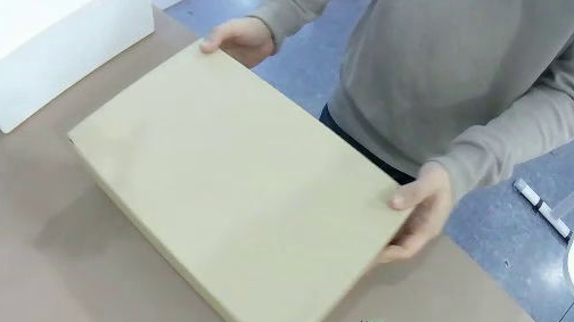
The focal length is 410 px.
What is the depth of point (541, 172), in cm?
166.8
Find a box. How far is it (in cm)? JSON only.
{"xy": [231, 191], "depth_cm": 42.1}
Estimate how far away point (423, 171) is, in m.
0.425
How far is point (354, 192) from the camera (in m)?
0.423
